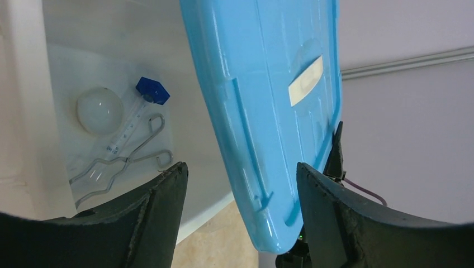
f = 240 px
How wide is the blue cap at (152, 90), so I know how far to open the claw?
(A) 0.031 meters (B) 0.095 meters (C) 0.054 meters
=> (C)
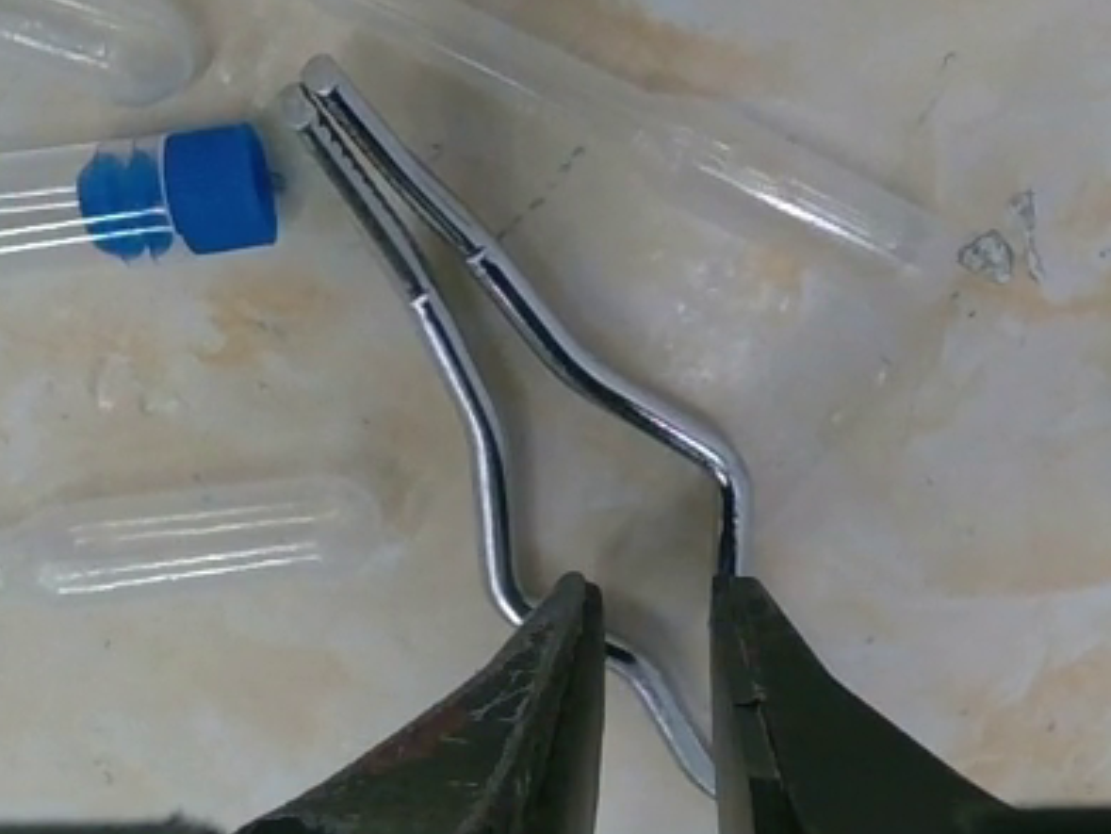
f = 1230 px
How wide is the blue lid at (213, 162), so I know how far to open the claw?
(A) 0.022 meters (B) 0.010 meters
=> (B)
